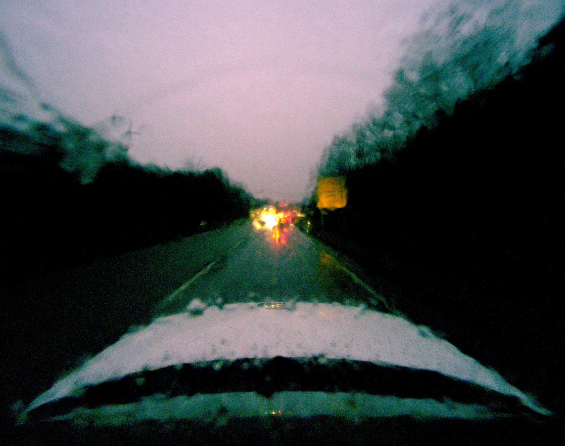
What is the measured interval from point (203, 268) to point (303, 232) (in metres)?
14.1

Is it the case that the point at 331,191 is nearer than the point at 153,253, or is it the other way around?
the point at 153,253

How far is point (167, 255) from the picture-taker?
29.6 ft

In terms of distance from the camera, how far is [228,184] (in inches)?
2150

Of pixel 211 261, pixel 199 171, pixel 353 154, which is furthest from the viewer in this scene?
pixel 199 171

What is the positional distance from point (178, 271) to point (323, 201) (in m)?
15.1

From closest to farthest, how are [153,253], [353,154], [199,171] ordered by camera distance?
[153,253] → [353,154] → [199,171]

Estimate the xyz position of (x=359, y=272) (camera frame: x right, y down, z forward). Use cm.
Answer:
(198, 125, 633)

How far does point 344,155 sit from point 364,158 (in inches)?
61.4

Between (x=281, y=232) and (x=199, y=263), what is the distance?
71.6 feet

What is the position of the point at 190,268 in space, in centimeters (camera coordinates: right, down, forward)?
(-254, 123, 668)

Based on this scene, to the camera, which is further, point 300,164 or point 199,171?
point 199,171

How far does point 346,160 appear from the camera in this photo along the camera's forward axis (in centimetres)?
1939

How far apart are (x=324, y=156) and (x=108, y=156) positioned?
15614 mm

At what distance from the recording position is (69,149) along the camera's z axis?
12829mm

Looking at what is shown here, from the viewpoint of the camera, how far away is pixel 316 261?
1997 cm

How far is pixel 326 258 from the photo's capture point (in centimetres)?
2000

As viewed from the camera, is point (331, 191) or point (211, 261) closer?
point (211, 261)

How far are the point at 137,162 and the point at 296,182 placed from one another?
1459 cm

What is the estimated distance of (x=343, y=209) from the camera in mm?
19747

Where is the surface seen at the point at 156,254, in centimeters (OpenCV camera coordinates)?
(-466, 115, 889)

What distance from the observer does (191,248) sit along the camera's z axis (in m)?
10.1

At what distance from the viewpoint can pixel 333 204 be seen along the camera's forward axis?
777 inches
